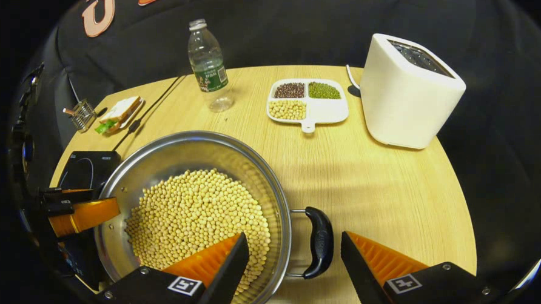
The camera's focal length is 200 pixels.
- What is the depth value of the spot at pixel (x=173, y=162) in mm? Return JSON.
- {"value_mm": 273}
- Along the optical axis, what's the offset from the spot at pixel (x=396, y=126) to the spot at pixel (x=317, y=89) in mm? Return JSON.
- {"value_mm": 151}
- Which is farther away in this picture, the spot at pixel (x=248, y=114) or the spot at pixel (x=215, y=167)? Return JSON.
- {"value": "spot at pixel (x=248, y=114)"}
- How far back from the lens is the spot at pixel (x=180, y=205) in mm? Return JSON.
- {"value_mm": 251}
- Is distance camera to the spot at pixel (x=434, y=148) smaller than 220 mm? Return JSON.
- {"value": false}
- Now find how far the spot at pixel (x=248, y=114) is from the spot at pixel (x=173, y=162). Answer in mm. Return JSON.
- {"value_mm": 191}
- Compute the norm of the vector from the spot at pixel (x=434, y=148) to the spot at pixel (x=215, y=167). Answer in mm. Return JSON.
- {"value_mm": 390}
